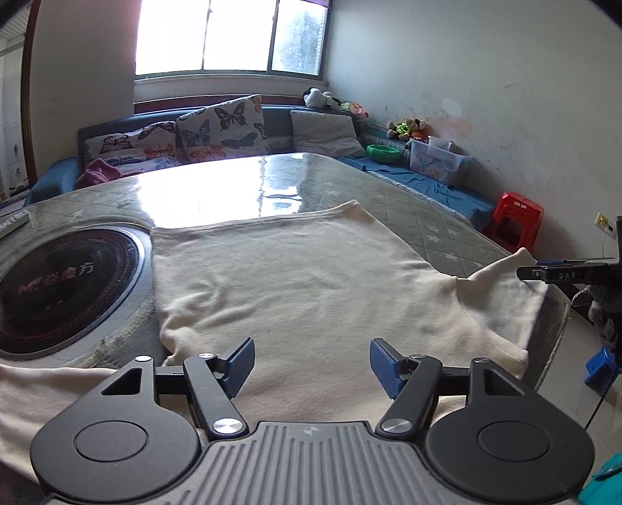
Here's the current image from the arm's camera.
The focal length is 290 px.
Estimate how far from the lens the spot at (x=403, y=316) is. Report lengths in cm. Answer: 23.9 cm
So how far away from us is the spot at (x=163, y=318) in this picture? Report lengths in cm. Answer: 19.6 cm
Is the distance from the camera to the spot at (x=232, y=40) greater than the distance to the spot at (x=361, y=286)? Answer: Yep
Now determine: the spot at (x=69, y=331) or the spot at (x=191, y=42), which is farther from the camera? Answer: The spot at (x=191, y=42)
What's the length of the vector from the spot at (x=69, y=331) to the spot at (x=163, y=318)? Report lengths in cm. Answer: 10.4 cm
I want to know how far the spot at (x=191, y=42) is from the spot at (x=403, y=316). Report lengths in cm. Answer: 289.5 cm
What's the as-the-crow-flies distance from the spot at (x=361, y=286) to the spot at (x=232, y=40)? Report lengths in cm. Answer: 294.5 cm
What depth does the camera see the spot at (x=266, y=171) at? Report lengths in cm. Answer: 54.8 cm
